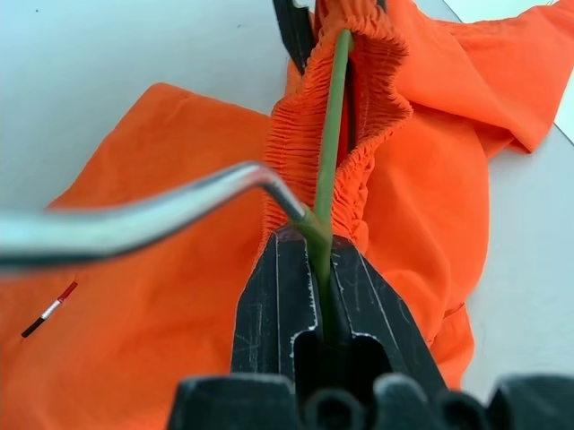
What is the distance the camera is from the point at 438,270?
6.80 inches

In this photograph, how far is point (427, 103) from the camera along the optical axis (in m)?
0.22

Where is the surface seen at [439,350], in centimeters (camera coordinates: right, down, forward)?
(7.5, 6.6, 16.8)

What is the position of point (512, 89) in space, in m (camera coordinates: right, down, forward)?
(0.160, -0.086, 0.243)

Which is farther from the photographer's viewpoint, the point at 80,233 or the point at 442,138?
the point at 442,138

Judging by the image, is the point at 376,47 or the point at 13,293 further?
the point at 13,293

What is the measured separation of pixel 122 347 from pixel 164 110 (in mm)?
145

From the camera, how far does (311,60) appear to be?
118 mm

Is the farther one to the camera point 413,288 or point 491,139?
point 491,139

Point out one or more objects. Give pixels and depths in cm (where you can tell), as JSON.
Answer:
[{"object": "wire hanger", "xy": [162, 210]}, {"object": "shorts", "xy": [144, 357], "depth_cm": 17.2}]

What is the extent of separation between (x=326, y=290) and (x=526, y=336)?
0.597 ft

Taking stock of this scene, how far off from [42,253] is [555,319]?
242 millimetres

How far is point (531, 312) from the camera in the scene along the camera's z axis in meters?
0.20

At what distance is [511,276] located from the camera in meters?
0.20

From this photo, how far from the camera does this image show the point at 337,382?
2.42 inches

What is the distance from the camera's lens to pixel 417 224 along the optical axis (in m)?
0.18

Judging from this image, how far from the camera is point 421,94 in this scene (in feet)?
0.70

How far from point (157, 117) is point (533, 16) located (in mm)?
294
